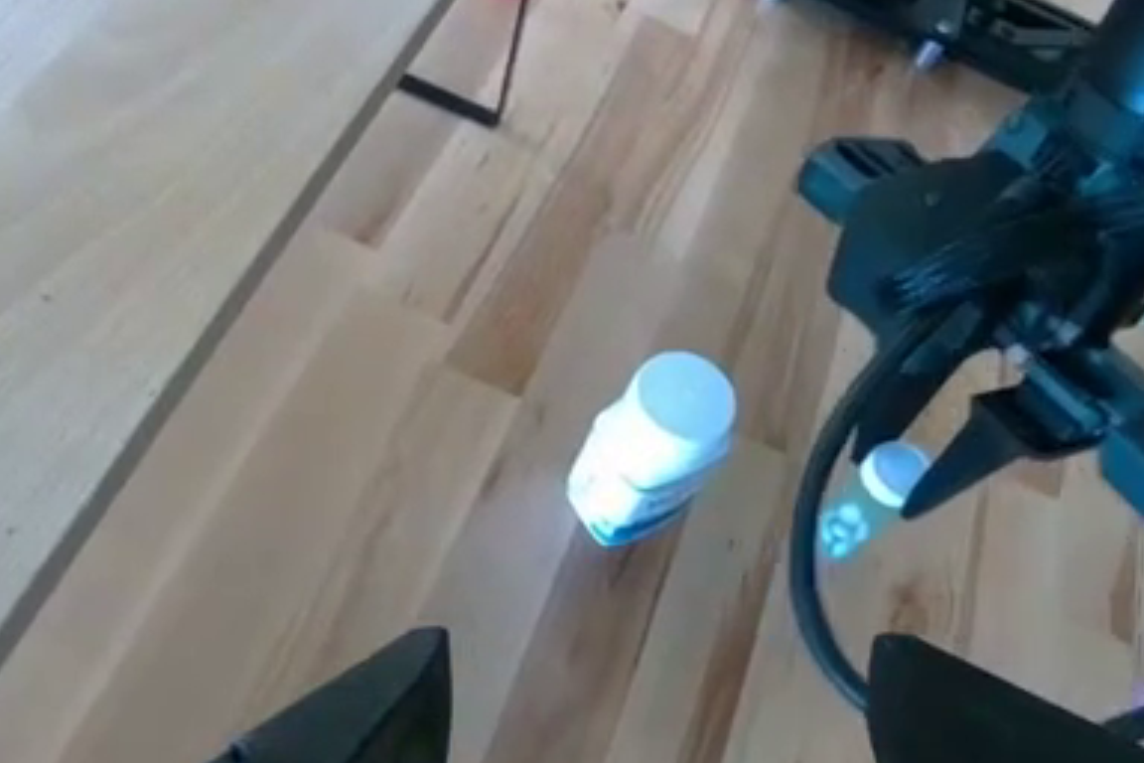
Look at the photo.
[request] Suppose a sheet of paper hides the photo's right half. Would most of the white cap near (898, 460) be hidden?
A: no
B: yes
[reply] B: yes
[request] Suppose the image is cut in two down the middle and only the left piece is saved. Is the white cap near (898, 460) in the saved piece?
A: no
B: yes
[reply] A: no
